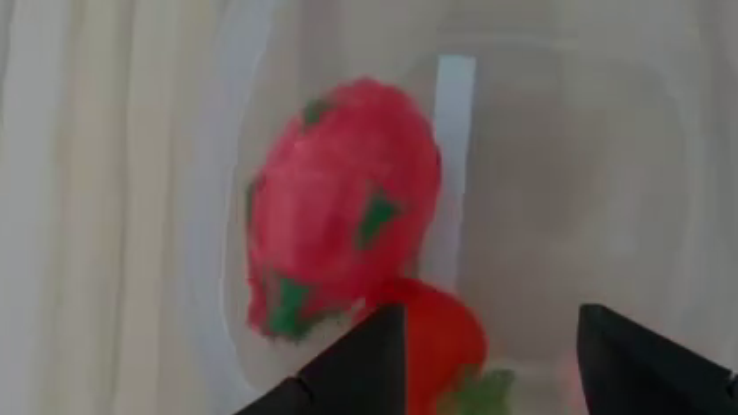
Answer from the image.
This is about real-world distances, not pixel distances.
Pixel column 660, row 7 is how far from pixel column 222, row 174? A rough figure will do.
16 cm
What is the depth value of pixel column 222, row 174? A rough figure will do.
21 cm
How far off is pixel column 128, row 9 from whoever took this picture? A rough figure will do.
23 cm
